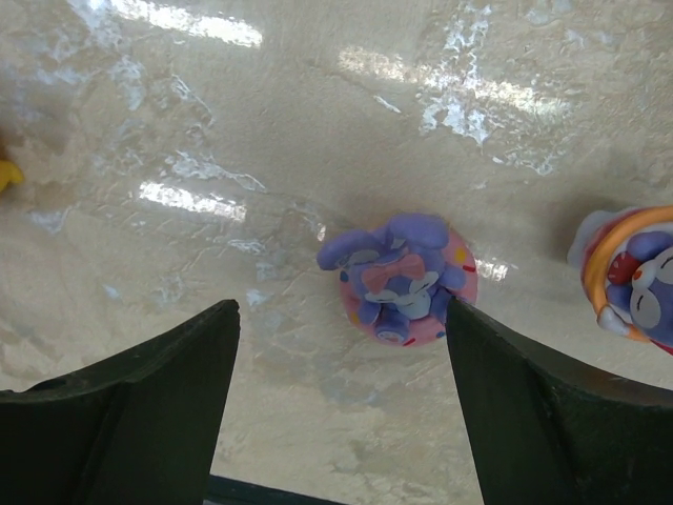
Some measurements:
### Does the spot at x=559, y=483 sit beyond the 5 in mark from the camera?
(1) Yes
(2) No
2

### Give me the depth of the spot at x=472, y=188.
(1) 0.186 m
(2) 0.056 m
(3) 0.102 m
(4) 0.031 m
1

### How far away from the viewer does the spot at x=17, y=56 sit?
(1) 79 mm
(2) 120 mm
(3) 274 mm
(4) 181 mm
4

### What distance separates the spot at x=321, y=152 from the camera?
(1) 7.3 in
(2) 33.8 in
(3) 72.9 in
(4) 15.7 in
1

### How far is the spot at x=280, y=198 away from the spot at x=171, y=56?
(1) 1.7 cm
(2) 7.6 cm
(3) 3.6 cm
2

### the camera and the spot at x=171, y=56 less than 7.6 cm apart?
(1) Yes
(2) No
2

